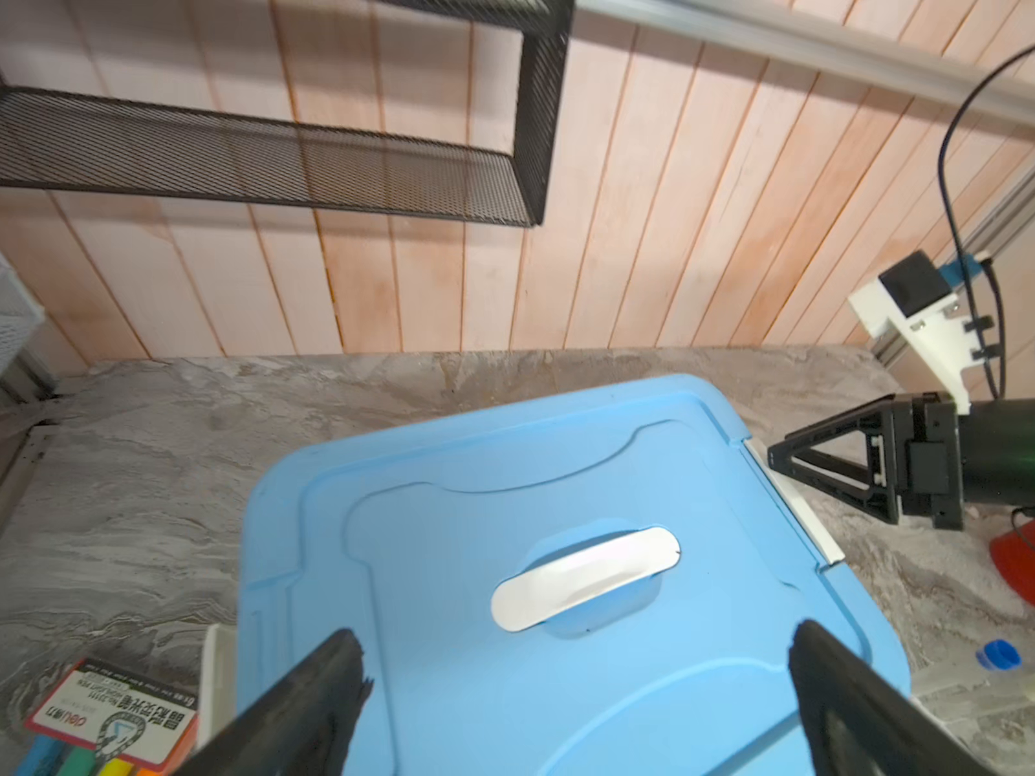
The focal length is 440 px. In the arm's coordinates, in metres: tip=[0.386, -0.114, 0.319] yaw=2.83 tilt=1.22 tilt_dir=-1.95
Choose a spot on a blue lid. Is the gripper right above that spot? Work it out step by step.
Blue lid: at (429, 531)
Going straight down, the gripper lands at: (511, 743)
Error right in the picture ≈ -0.054 m
Error up in the picture ≈ 0.087 m
Picture right, in the arm's axes = (cos(yaw), sin(yaw)) = (cos(2.83), sin(2.83)) = (-0.952, 0.307)
Picture up, in the arm's axes = (-sin(yaw), cos(yaw)) = (-0.307, -0.952)
Move = error right * picture right + error up * picture up = -0.054 * (-0.952, 0.307) + 0.087 * (-0.307, -0.952) = (0.025, -0.099) m
New position = tip + move = (0.386, -0.114) + (0.025, -0.099) = (0.411, -0.213) m
Distance to move = sqrt(0.025^2 + (-0.099)^2) = 0.102 m
Lined up (within 0.02 m)? 0.102 >= 0.02, so no
